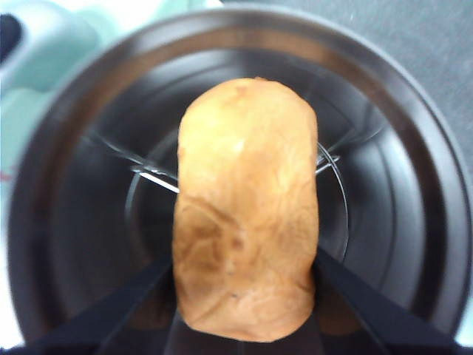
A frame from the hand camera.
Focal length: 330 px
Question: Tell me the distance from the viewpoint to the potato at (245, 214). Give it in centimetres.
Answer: 9.4 centimetres.

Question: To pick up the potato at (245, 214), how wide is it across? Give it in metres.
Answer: 0.045 metres.

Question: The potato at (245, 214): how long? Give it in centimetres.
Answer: 8.0 centimetres.

